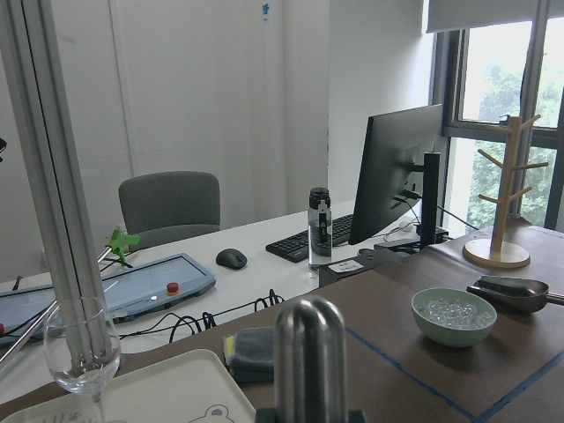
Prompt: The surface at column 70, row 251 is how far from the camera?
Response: The surface at column 70, row 251 sits 57.1 cm from the camera.

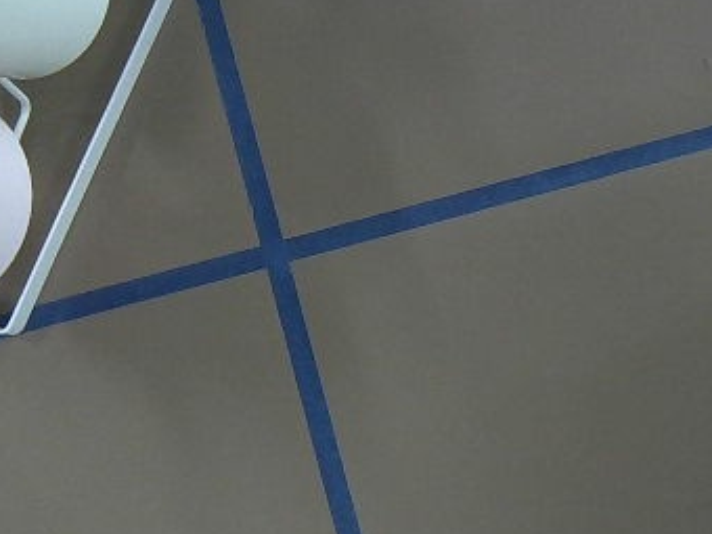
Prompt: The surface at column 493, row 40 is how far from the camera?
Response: The surface at column 493, row 40 sits 42.9 cm from the camera.

